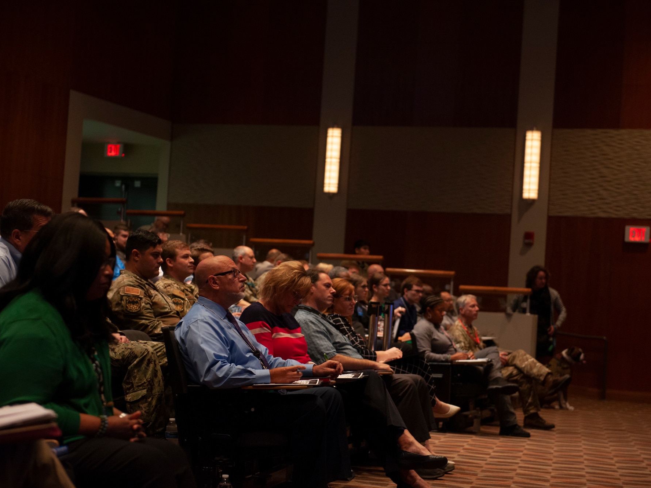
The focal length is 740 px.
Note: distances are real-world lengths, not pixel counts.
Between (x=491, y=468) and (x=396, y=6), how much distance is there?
25.8 ft

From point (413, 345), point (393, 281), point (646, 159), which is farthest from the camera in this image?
point (646, 159)

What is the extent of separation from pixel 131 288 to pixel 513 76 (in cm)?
780

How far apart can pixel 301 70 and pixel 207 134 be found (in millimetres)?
1741

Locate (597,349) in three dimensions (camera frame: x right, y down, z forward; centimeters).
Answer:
(364, 141, 981)

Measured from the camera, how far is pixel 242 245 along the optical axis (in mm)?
9204

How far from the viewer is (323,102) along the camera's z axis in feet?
36.0

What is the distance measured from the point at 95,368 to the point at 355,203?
8960 millimetres

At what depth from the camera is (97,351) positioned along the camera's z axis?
201 cm

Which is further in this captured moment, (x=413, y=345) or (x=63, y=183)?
(x=63, y=183)

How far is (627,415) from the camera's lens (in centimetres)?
799

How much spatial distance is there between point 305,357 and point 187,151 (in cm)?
828

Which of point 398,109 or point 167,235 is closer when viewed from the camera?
point 167,235

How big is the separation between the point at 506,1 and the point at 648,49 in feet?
6.67

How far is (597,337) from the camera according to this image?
32.0ft

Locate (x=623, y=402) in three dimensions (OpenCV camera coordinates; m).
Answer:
(3.80, 2.02, 9.34)

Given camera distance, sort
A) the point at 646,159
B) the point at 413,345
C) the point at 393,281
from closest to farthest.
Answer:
the point at 413,345, the point at 393,281, the point at 646,159

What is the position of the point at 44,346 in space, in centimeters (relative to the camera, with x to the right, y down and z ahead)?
(-66, 24, 175)

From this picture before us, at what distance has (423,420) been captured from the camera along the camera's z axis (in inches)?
162

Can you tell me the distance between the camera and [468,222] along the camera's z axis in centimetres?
1042

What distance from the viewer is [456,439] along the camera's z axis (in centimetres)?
566

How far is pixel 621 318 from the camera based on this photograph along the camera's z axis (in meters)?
9.76

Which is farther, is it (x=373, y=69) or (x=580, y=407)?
(x=373, y=69)
